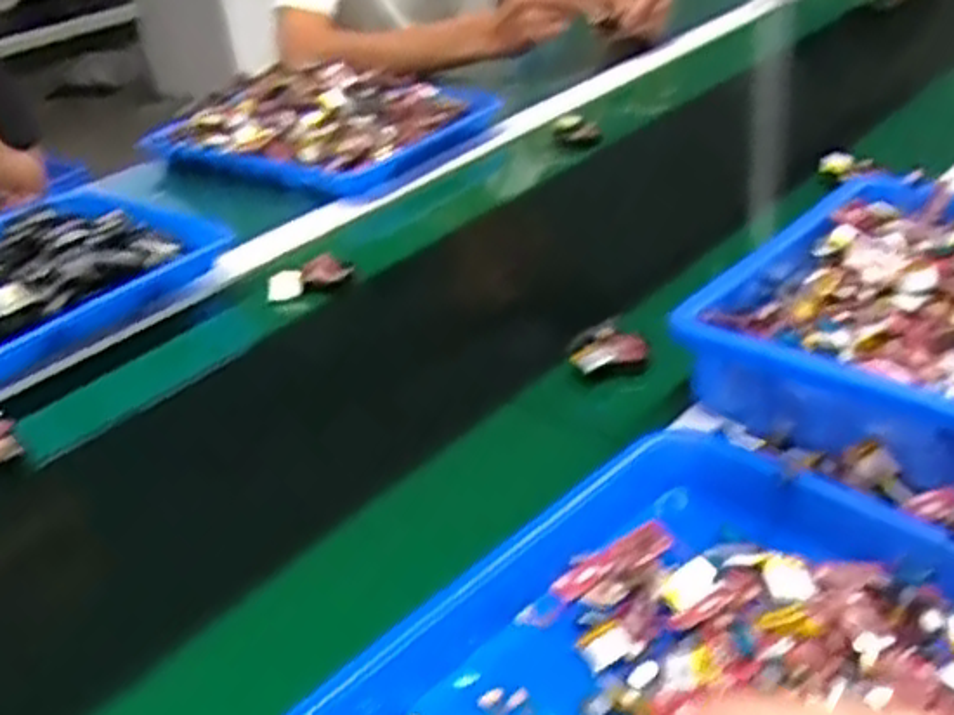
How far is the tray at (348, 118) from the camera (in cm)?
106.3
